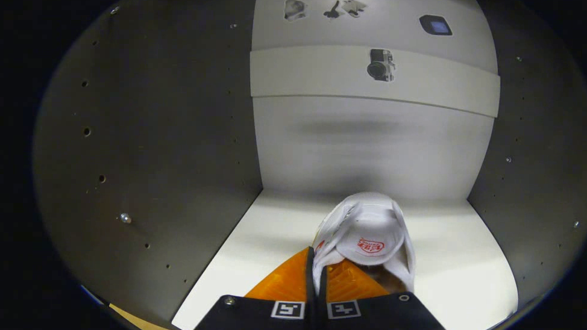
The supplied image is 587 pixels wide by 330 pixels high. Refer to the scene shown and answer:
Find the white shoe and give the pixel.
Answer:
(365,238)

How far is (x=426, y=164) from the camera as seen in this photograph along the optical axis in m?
0.21

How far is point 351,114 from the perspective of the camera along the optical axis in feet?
0.71

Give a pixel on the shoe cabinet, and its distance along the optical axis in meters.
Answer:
(155, 141), 0.113 meters

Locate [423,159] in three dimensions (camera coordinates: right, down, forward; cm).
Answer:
(16.6, -0.9, 21.3)

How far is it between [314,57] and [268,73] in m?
0.06

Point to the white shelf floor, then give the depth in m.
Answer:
(457, 262), 0.123 m

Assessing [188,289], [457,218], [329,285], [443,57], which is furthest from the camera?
[457,218]

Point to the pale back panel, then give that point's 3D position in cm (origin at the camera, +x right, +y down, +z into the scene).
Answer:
(372, 141), at (9.5, -3.3, 22.4)

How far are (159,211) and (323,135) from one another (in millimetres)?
199

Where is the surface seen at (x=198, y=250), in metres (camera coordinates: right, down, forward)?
(-0.093, 0.092, 0.156)

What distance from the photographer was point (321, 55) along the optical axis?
19.2 cm

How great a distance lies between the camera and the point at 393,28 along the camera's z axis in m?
0.15

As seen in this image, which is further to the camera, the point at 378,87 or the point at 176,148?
the point at 378,87

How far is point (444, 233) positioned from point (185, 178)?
27.5cm

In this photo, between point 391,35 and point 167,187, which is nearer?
point 167,187

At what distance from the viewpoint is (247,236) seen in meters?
0.20

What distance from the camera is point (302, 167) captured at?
26.7cm

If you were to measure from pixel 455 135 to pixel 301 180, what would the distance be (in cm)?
22.4

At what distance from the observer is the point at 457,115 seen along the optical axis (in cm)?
17.3

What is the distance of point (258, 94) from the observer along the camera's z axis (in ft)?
0.76
